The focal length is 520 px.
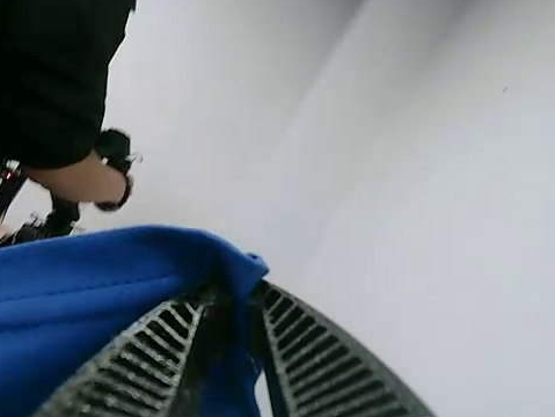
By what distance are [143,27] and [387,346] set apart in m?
1.572

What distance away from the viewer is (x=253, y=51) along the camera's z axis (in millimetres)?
2135

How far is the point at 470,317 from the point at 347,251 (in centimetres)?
61.4

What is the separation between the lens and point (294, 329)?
0.347 ft

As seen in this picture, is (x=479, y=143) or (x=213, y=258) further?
(x=479, y=143)

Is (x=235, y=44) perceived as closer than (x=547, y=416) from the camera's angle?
No

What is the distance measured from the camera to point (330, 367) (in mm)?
95

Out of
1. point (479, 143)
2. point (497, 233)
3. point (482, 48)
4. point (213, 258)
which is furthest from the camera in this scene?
point (482, 48)

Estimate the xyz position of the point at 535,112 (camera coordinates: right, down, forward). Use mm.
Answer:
(514, -190, 1051)

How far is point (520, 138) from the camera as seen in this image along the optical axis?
104.6cm

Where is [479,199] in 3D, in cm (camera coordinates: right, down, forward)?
(39.9, -1.7, 104.8)

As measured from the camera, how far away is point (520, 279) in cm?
82.7

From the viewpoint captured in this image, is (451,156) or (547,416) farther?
(451,156)

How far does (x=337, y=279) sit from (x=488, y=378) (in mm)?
665

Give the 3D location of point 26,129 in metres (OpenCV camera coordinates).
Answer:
(-0.249, -0.079, 0.520)

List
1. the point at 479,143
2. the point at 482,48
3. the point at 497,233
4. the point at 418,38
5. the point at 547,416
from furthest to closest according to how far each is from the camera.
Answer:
the point at 418,38, the point at 482,48, the point at 479,143, the point at 497,233, the point at 547,416

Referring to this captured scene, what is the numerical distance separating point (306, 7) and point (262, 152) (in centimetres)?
64.6

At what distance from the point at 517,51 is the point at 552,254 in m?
0.660

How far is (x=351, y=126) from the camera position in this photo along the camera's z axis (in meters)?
1.836

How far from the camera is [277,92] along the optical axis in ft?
7.067

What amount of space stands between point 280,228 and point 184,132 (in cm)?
59.4

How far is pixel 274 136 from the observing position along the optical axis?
2.145 metres

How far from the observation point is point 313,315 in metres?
0.110
